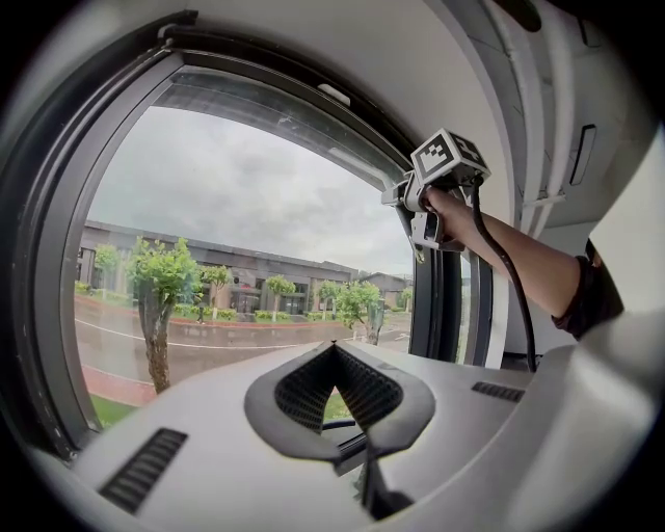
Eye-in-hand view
> Distance of the spot at (421, 239) from the lens in cm? Roughly is fine. Don't use digits.
twenty-two centimetres
> Estimate, in the real 3D scene, the distance from the spot at (442, 147) to the spot at (386, 235). Give it in cm. Roughly is fine. Don't use digits.
thirty centimetres
> Which is closest to the camera between the spot at (430, 231) and the spot at (386, 235)?
the spot at (430, 231)
